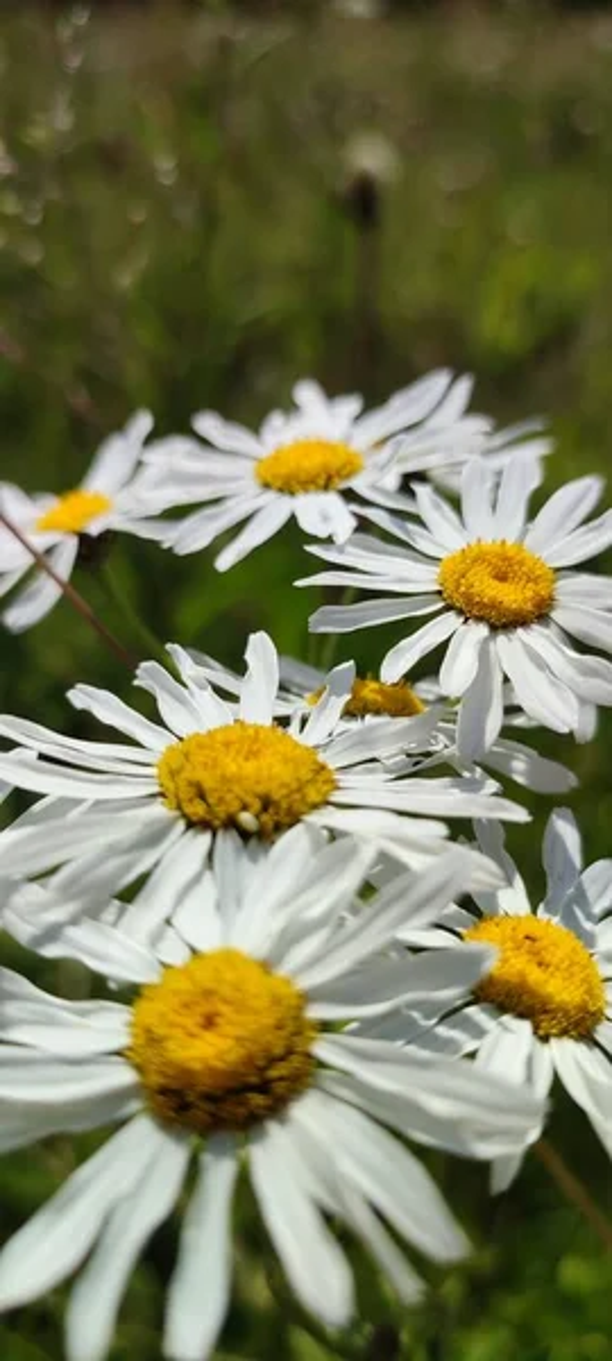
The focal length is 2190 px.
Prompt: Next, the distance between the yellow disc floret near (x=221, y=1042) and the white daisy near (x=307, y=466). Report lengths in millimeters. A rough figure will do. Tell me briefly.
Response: Around 92 millimeters, point to point.

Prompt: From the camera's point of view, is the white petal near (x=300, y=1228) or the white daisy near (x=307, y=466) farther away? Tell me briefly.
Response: The white daisy is the more distant one.

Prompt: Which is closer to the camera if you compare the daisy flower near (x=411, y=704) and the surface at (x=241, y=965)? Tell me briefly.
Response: The surface at (x=241, y=965), I think.

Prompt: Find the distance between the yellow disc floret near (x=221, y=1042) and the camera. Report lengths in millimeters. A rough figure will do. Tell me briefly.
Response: Roughly 166 millimeters.

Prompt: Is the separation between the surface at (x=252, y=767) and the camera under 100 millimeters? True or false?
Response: False.

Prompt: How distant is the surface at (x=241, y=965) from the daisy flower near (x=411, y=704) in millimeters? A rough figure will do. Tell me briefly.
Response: Somewhere around 46 millimeters.

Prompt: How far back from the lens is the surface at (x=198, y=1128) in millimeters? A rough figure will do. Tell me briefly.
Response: Maybe 165 millimeters.

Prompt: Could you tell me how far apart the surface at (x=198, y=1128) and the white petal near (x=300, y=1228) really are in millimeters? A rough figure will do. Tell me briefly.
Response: approx 14 millimeters

